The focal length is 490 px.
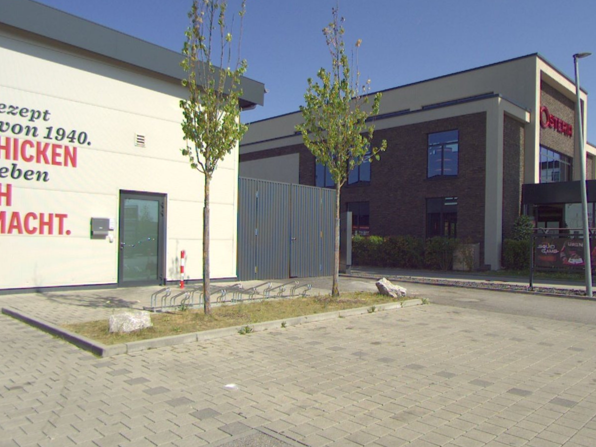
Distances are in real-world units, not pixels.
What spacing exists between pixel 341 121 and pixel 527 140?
620 inches

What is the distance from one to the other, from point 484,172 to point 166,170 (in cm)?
1360

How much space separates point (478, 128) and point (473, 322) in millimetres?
14675

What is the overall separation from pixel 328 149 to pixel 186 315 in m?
4.45

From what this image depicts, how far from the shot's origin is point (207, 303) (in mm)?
9112

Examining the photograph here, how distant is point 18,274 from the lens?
10.6m

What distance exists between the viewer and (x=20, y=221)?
34.9 feet

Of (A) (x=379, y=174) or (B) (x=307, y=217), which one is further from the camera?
(A) (x=379, y=174)

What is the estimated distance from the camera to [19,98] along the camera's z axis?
1065 cm

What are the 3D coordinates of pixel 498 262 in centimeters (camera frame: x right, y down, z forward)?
(857, 160, 2083)

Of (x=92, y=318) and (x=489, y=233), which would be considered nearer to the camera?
(x=92, y=318)

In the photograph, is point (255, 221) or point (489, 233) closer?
point (255, 221)

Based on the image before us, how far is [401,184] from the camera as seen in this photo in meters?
23.4

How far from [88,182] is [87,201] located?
0.43 meters

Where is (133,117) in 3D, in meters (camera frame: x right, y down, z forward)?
(-4.13, -2.56, 12.49)

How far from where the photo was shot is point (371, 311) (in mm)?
9018

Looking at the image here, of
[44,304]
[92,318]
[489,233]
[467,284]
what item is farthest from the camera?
[489,233]

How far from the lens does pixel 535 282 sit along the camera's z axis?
1447cm

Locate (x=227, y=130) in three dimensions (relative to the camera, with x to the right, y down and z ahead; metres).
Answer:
(-1.10, -1.40, 7.82)

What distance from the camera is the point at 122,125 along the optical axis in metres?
12.2

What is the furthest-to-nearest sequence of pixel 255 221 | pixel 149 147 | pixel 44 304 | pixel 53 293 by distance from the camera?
pixel 255 221, pixel 149 147, pixel 53 293, pixel 44 304

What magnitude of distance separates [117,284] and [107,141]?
10.9ft

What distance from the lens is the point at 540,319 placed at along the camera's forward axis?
8526mm
